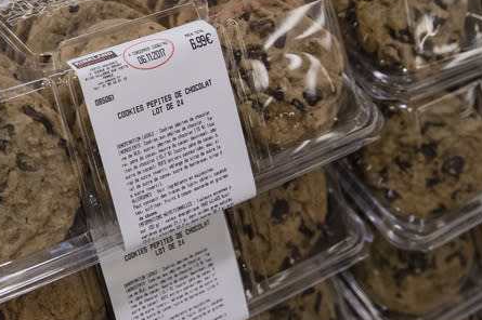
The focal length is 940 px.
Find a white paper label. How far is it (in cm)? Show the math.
Pixel: (166, 129)
Edge pixels: (151, 36), (181, 226)
Size in the image = sqrt((181 - 151)^2 + (226 - 36)^2) = 192 px
True size ≈ 10.0 cm
Distance from the camera = focal length * true size / size in the image = 940 * 10.0 / 192 = 49.0 cm
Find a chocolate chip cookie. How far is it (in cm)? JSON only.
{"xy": [282, 66], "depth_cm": 52.2}
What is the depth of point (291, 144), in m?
0.531
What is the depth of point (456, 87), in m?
0.616
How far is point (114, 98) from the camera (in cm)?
47.1
